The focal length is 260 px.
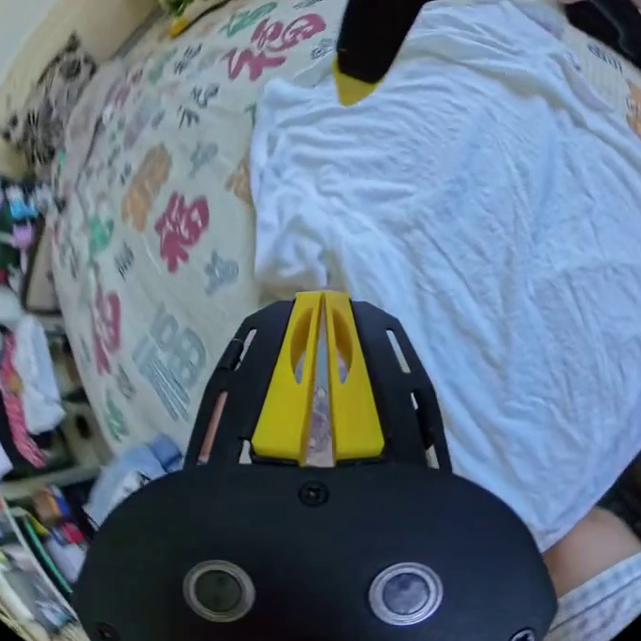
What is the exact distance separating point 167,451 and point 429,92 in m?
0.59

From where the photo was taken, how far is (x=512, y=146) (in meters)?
0.19

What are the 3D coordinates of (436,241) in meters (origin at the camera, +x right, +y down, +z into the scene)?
(0.112, -0.073, 0.230)

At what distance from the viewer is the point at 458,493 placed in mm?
48

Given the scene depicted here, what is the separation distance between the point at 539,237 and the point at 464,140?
0.13m

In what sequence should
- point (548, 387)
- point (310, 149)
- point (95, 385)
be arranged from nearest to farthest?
point (548, 387), point (310, 149), point (95, 385)

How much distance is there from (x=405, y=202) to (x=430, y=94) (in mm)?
152

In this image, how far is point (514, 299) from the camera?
0.20 m

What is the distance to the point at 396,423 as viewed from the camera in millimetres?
70

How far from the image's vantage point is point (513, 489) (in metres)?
0.21

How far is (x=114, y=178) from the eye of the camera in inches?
18.90

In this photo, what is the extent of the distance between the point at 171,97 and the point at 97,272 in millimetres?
442

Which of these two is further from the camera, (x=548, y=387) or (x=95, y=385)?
(x=95, y=385)

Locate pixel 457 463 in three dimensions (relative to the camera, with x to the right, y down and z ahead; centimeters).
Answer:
(13.8, 15.0, 22.9)

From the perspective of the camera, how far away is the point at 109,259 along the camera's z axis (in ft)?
1.49

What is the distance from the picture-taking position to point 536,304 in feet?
0.64

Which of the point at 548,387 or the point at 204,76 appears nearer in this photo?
the point at 548,387

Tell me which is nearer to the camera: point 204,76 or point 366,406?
point 366,406

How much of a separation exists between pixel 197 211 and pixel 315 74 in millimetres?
270

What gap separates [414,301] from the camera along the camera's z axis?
0.795ft

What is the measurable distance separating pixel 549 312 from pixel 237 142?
1.459 feet

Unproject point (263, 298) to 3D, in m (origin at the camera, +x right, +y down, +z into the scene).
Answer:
(-0.066, -0.024, 0.301)

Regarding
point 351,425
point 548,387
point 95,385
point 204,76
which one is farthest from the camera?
point 95,385
